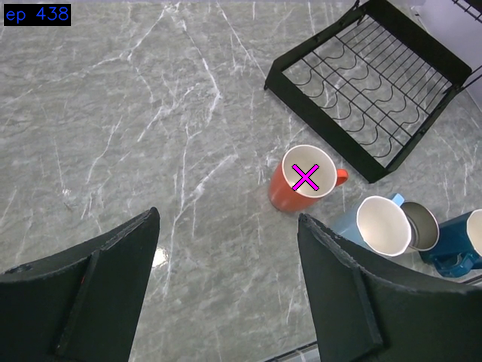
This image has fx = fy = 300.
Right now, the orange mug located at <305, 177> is 13.9 inches from the gripper tips.
